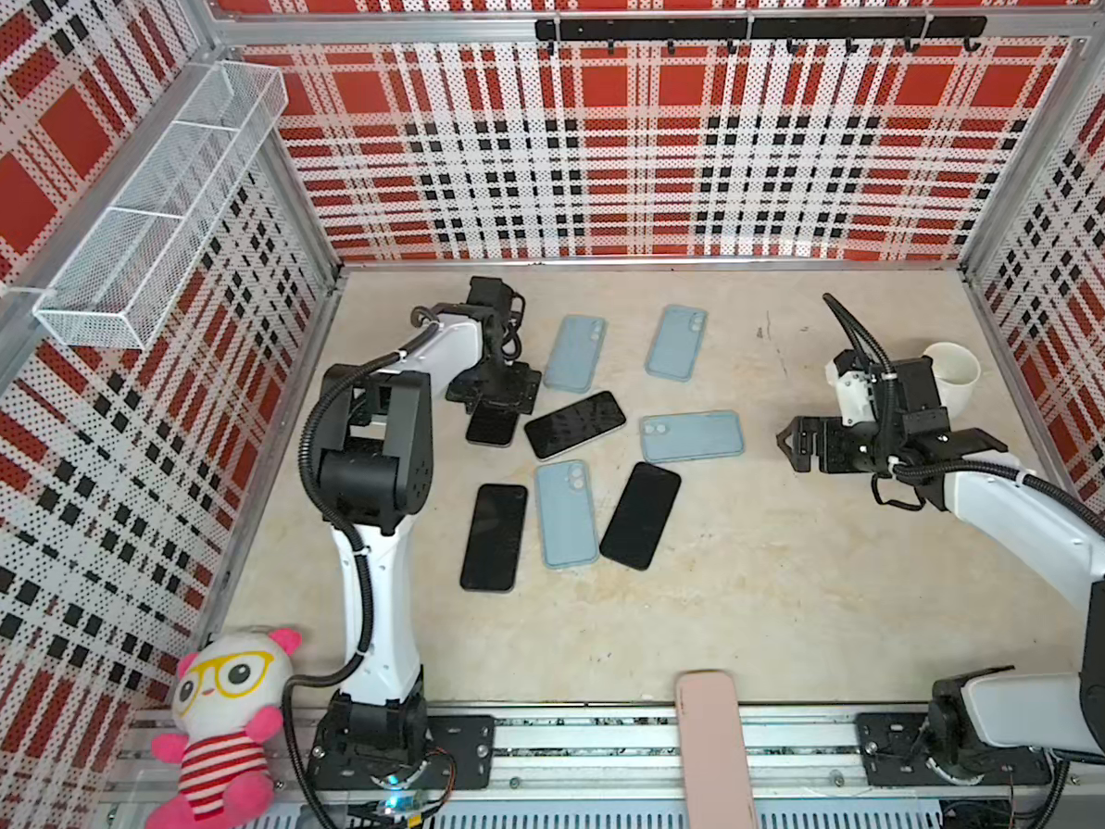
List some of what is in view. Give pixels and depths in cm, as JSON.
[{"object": "black hook rail", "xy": [914, 30], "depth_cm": 89.6}, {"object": "white wire basket", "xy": [237, 129], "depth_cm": 80.7}, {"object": "pink phone on rail", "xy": [716, 785], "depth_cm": 71.0}]
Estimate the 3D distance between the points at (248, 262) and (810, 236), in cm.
94.8
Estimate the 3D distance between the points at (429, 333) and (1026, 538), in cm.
56.6
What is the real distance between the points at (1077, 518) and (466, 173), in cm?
95.9
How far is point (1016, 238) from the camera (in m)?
1.147
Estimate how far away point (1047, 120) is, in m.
1.016
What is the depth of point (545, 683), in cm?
79.6
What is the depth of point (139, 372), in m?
0.793
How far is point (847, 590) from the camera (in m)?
0.865
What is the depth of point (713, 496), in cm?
96.0
